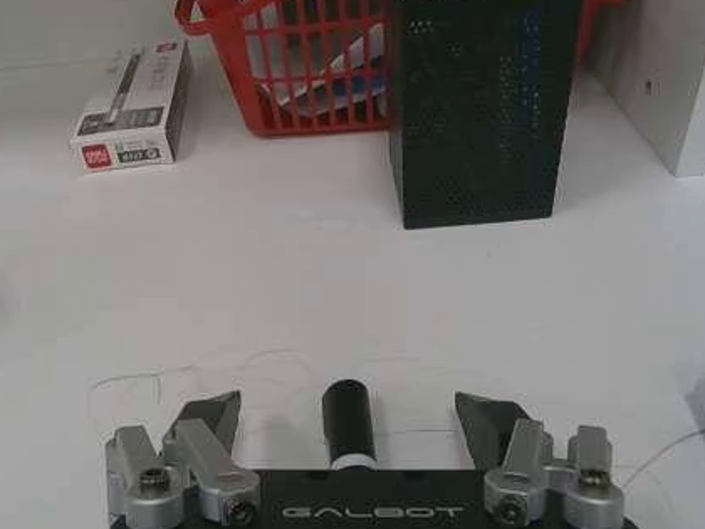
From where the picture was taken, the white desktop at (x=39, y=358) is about 10.6in away.
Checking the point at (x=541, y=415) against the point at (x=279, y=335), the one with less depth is the point at (x=541, y=415).
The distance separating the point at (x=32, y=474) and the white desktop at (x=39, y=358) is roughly 2.3in.
